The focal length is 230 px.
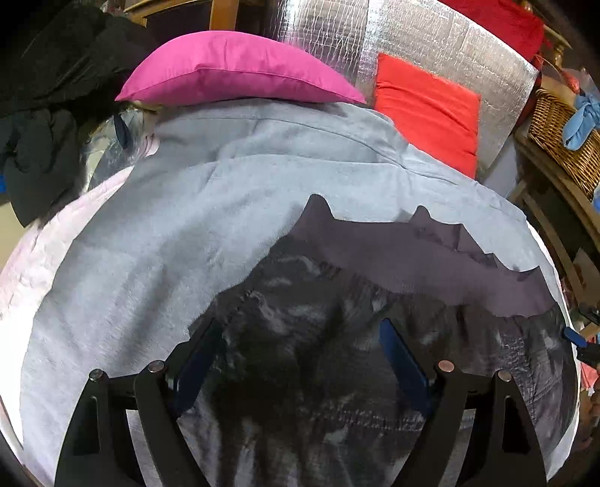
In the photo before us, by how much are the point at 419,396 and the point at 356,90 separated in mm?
407

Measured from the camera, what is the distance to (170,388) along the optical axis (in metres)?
0.059

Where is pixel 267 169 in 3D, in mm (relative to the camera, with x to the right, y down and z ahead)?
(-42, -117, 301)

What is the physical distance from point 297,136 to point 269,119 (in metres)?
0.059

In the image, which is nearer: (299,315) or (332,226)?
(299,315)

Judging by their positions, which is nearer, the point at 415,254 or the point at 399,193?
the point at 415,254

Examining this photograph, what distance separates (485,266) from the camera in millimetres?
190

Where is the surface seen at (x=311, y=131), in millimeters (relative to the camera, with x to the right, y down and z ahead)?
(25, -212, 356)

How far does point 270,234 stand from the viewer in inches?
8.87

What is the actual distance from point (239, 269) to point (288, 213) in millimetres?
90

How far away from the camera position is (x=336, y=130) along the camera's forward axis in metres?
0.357

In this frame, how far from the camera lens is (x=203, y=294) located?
17.4 cm

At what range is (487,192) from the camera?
1.408ft

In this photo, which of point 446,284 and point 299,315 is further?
point 446,284

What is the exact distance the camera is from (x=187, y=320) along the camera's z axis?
158 mm

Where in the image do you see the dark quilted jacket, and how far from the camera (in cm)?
[338, 337], 13.2 cm

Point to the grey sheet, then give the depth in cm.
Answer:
(158, 262), 19.6 cm

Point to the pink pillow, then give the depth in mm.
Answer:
[233, 75], 242 mm

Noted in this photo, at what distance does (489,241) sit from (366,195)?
229mm

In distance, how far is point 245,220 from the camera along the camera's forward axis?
235 mm
